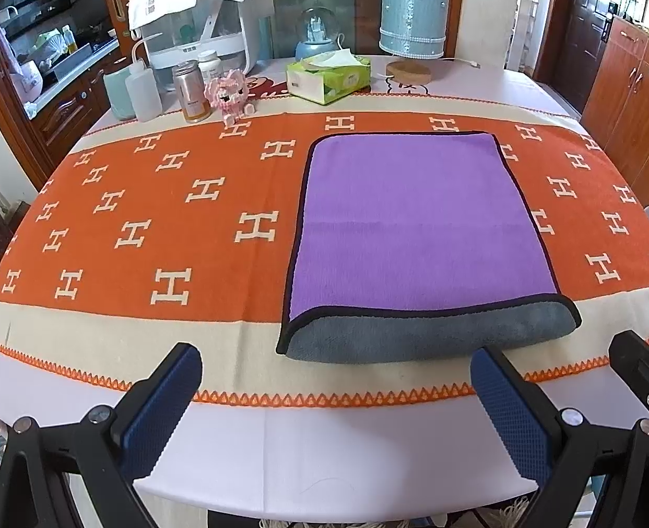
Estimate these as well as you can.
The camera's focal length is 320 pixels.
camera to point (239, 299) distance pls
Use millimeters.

309

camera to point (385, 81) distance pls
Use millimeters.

583

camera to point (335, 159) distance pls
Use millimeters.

419

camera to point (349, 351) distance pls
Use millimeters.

259

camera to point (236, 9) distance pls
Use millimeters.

491

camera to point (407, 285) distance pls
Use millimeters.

304

